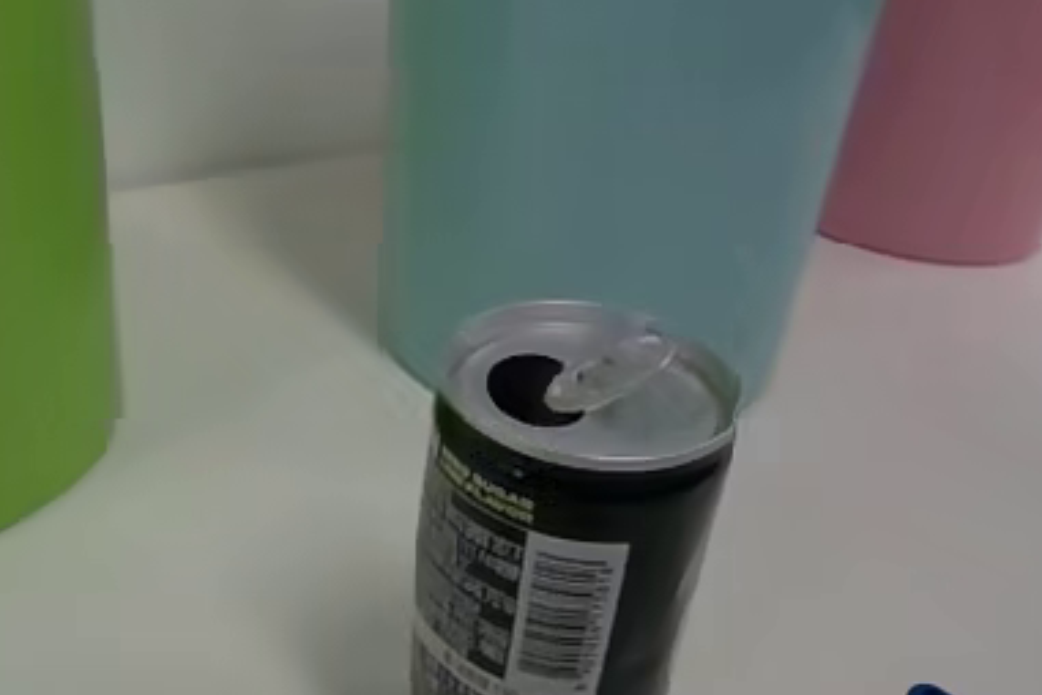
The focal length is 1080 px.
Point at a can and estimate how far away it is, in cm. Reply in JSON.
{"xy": [570, 502], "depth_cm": 16.7}
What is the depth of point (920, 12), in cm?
45.2
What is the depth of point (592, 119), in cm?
29.3
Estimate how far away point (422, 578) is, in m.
0.199
